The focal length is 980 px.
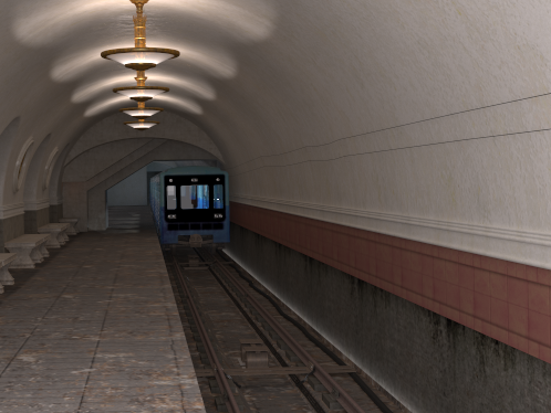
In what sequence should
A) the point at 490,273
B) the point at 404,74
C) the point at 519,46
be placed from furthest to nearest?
the point at 404,74, the point at 490,273, the point at 519,46

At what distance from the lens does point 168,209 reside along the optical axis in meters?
30.4

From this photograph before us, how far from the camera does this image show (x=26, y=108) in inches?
679

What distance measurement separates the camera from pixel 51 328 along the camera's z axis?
10955mm

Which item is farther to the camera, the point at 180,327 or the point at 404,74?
the point at 180,327

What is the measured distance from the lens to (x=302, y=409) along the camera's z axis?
1204 cm

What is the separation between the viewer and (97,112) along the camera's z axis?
2771 centimetres

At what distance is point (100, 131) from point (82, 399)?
2441cm

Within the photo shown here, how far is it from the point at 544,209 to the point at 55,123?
17084 millimetres

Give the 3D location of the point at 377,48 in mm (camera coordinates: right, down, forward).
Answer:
(985, -1539, 9586)

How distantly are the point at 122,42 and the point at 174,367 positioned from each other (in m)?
8.73

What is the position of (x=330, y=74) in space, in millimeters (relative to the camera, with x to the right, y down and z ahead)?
(658, -1602, 11945)

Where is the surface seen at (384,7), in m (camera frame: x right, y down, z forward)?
(0.94, -1.73, 8.55)

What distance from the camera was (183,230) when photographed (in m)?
30.5

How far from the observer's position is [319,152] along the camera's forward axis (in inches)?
600

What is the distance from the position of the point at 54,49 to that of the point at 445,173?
7.30m

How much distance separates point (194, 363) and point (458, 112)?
7.16m

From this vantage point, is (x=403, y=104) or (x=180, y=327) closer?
(x=403, y=104)

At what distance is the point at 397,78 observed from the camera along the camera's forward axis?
31.6 feet

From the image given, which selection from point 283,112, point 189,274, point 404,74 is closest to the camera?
point 404,74

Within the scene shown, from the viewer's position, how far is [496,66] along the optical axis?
7285 millimetres

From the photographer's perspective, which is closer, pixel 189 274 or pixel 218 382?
pixel 218 382

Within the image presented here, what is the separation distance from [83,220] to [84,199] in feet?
2.33
